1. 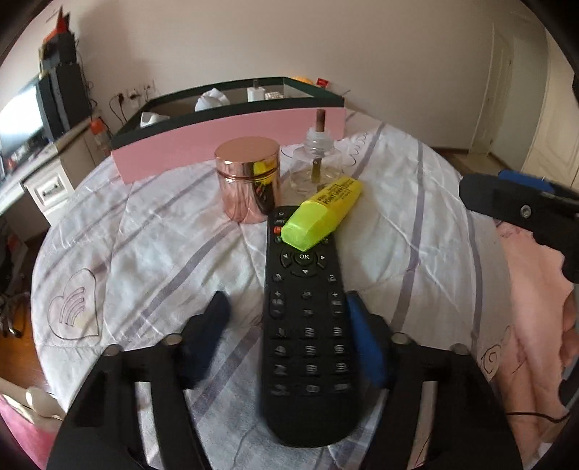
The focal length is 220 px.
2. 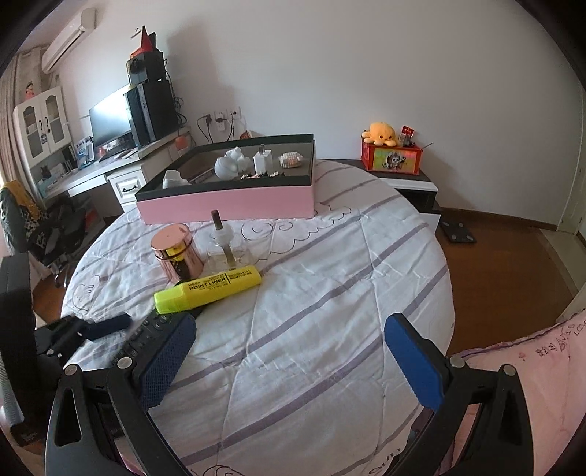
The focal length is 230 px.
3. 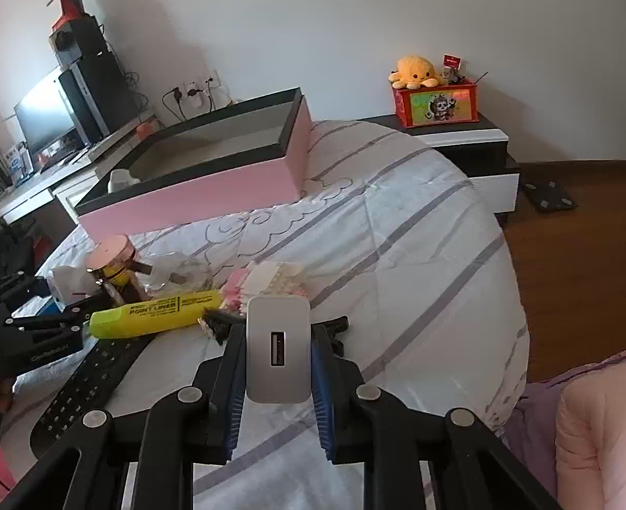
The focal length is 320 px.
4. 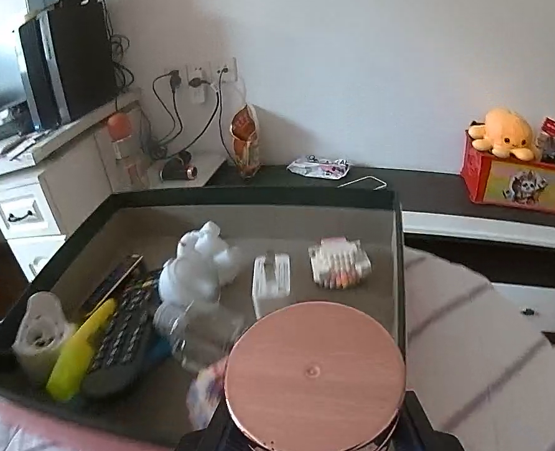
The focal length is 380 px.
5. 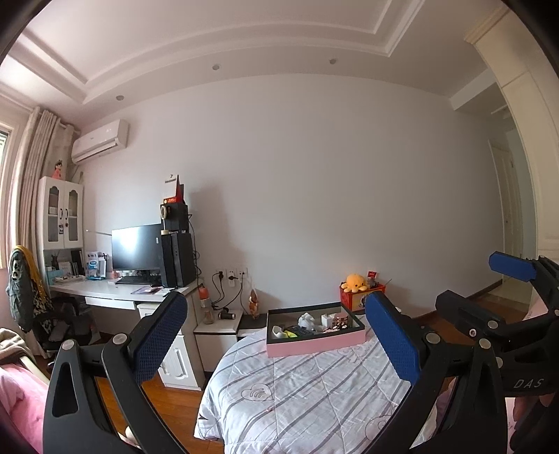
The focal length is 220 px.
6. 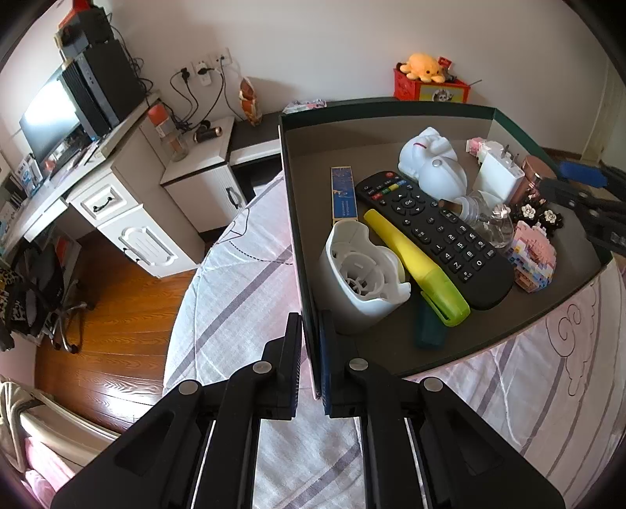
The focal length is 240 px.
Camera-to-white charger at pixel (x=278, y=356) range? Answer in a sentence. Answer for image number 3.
The depth is 10.8 centimetres.

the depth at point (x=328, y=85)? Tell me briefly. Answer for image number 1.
Around 121.2 centimetres.

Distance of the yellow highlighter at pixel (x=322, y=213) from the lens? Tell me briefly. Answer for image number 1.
12.9 centimetres.

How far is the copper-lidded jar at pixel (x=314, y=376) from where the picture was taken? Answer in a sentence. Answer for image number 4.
The depth is 9.5 centimetres.

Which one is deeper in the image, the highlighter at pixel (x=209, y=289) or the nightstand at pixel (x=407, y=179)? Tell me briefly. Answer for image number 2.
The nightstand.

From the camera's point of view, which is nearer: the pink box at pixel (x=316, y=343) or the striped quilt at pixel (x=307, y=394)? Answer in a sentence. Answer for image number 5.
The striped quilt is closer to the camera.

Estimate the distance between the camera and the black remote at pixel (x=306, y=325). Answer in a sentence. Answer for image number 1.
Its depth is about 9.6 centimetres.

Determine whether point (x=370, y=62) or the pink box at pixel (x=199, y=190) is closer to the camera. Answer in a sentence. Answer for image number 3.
The pink box at pixel (x=199, y=190) is nearer the lens.

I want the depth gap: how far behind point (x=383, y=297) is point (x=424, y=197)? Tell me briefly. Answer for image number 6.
5.0 centimetres more distance.

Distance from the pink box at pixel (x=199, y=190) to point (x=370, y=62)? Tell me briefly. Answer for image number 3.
~118.7 centimetres

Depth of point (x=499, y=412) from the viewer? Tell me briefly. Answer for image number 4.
Approximately 18.2 centimetres.

